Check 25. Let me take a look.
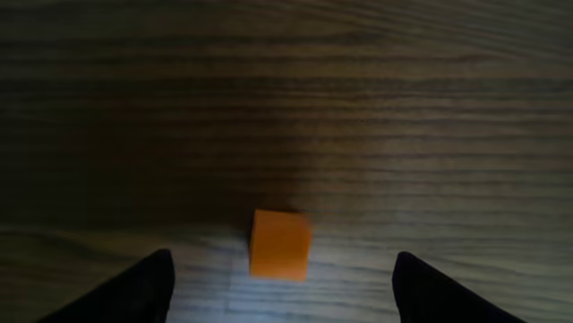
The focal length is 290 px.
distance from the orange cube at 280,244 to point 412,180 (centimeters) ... 9.1
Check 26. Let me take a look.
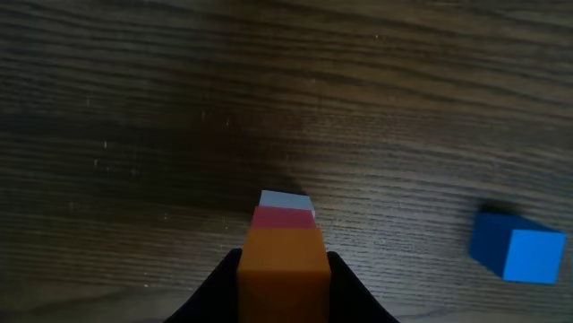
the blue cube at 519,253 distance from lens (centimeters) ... 13.6
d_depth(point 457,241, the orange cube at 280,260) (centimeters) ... 8.2
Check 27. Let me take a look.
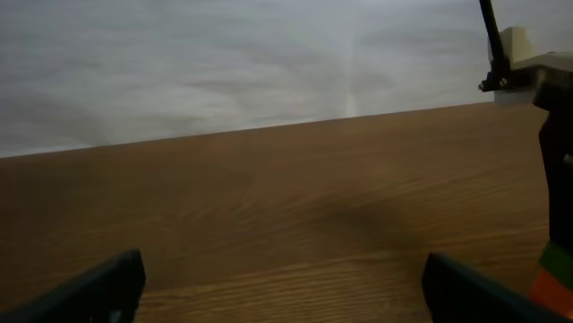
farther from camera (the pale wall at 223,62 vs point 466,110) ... point 466,110
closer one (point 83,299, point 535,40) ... point 83,299
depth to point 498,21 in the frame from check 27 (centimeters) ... 61.2
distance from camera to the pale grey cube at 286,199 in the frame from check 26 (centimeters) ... 14.6
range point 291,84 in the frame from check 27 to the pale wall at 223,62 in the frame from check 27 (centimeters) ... 14.5
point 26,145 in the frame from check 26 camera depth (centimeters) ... 15.2
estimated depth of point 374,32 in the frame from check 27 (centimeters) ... 58.5
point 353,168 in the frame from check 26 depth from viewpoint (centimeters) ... 15.6
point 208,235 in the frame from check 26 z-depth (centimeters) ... 15.9
